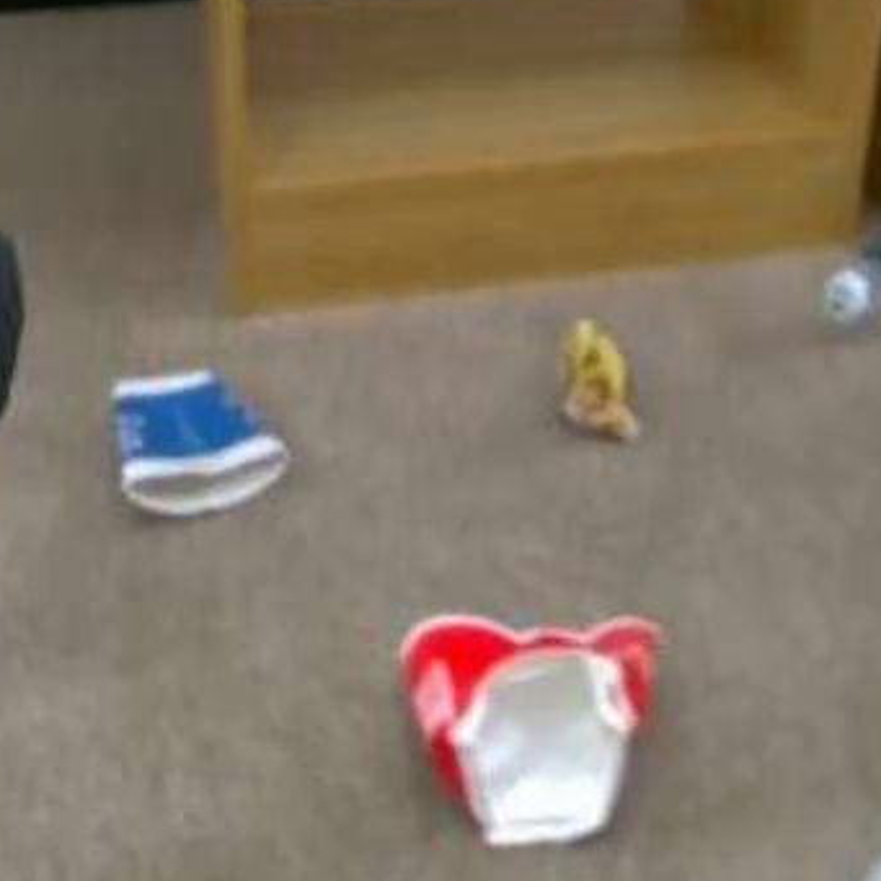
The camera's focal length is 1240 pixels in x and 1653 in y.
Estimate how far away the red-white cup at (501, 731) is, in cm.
68.4
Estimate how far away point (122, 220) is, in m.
1.171
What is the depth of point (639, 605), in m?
0.812
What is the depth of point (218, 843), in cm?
67.0
